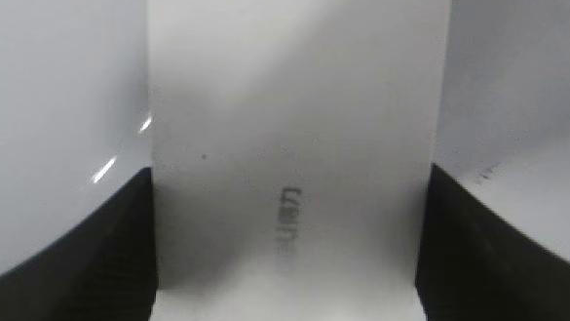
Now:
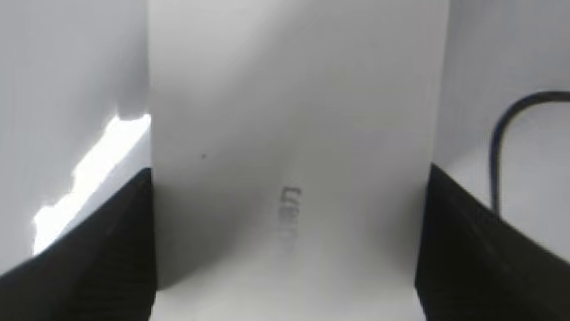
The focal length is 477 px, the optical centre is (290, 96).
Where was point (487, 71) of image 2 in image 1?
out of view
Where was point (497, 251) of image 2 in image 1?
on the gripper
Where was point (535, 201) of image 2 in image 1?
out of view
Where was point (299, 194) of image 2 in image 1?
moved
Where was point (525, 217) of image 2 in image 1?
out of view
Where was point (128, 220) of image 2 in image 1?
on the gripper
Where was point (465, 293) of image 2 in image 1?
on the gripper
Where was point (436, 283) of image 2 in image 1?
on the gripper
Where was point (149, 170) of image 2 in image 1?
on the gripper
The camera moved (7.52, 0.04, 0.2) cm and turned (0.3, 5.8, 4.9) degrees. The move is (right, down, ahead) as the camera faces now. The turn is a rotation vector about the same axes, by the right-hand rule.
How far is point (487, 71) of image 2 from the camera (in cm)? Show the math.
Same point in image 1: out of view, so can't triangulate
Depth: about 13.7 cm
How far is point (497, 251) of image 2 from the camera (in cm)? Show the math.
Same point in image 1: it moves with the camera, so can't triangulate
Depth: about 8.0 cm
